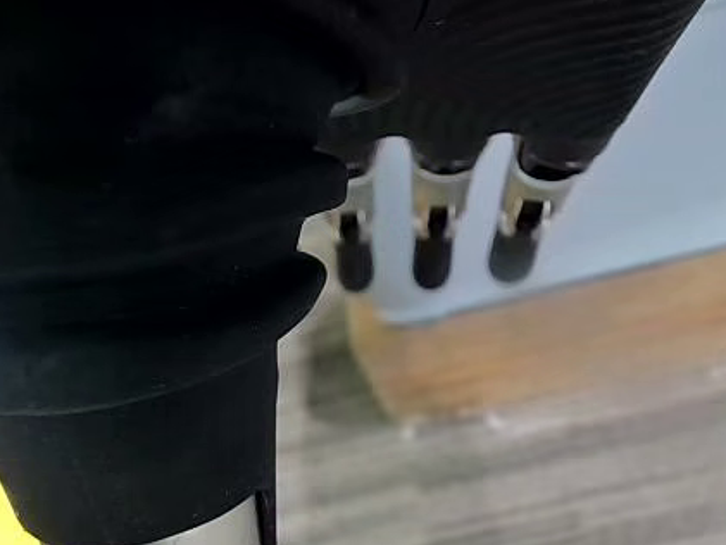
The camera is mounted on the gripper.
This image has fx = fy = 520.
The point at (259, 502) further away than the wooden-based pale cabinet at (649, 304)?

no

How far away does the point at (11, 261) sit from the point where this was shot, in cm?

5 centimeters

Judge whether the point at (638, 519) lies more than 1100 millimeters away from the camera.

no

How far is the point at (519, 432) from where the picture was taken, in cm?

58 centimeters

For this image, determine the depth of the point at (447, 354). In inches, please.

21 inches

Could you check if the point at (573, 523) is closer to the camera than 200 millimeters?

no

